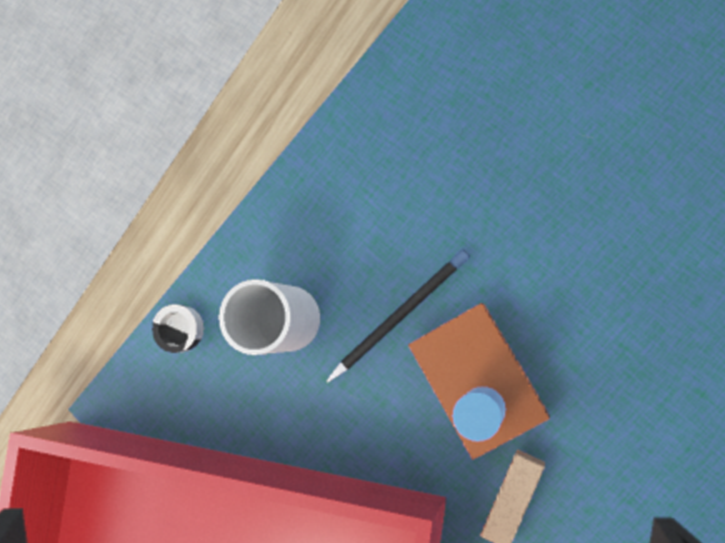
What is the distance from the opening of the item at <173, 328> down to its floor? approximately 10 mm
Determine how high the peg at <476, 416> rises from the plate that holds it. approximately 47 mm
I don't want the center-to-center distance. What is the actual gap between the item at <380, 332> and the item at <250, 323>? approximately 23 mm
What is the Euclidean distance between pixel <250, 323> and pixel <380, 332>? approximately 80 mm
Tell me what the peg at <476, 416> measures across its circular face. approximately 25 mm
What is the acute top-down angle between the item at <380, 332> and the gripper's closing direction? approximately 43°
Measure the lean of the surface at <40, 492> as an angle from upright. approximately 0°
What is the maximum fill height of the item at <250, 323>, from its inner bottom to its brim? approximately 59 mm
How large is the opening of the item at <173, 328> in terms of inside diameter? approximately 22 mm
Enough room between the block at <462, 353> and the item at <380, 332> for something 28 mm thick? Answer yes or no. no
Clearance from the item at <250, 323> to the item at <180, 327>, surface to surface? approximately 37 mm
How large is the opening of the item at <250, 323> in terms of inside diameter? approximately 37 mm
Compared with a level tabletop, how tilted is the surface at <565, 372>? approximately 0°
